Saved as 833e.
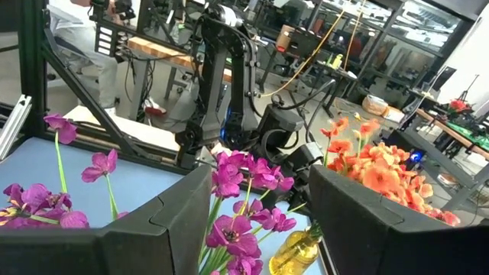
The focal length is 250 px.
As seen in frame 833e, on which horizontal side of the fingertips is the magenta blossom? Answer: Left.
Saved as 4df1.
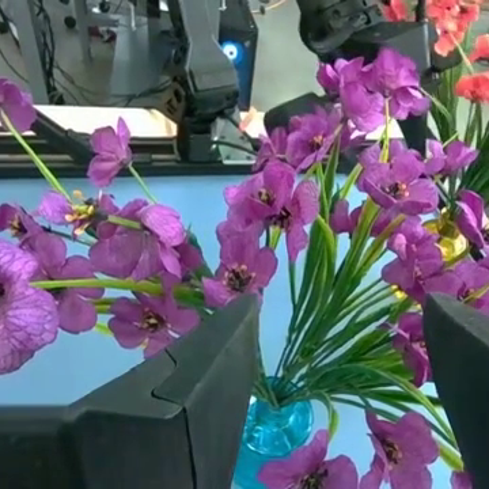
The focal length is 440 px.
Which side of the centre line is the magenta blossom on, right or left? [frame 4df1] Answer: Right.
